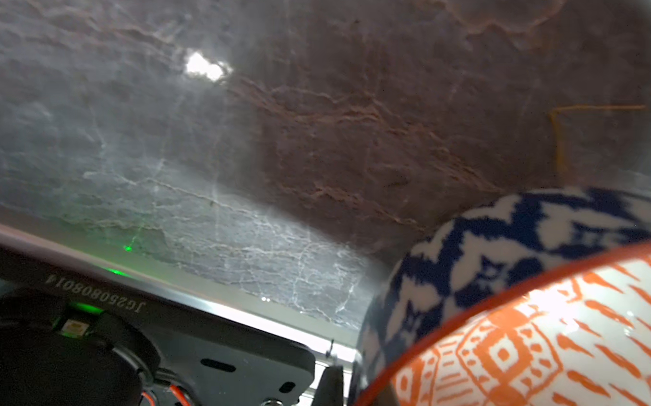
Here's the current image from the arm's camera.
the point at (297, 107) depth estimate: 9.6cm
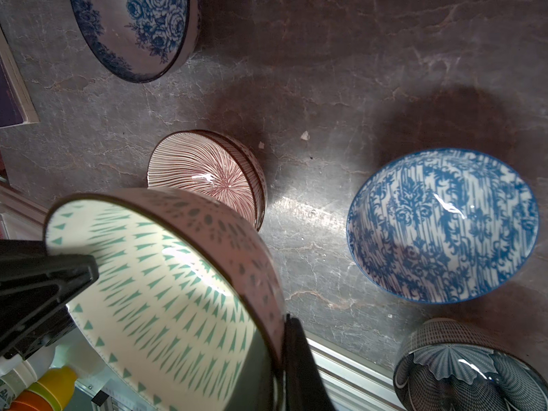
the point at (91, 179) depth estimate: 35.0cm
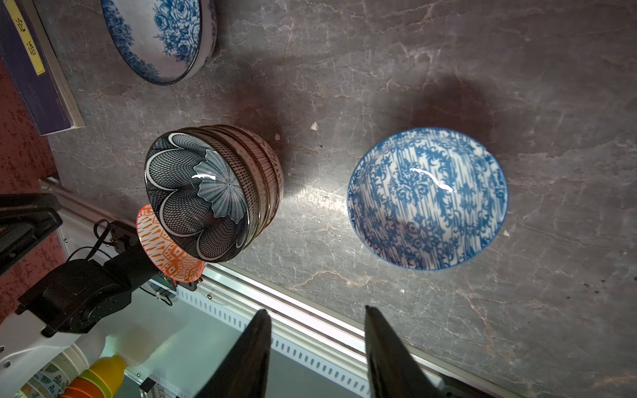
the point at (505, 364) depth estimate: 26.9cm
